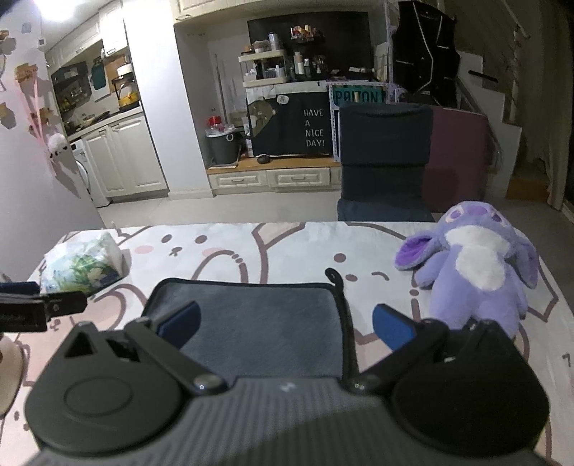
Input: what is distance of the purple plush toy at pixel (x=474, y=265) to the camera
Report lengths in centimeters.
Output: 28.1
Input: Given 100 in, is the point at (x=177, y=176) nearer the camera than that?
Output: Yep
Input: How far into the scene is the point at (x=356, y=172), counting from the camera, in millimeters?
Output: 1047
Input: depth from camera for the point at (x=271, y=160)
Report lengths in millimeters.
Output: 2044
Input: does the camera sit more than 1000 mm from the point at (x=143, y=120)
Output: Yep
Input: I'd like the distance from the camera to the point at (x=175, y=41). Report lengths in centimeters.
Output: 137.8
